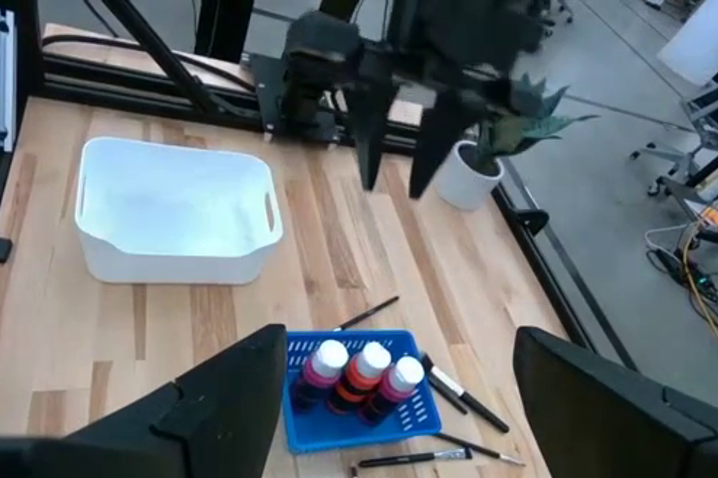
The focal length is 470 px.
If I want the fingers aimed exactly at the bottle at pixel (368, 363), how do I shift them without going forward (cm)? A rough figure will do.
left 0 cm, then down 18 cm
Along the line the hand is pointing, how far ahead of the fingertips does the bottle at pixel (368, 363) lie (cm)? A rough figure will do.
27 cm
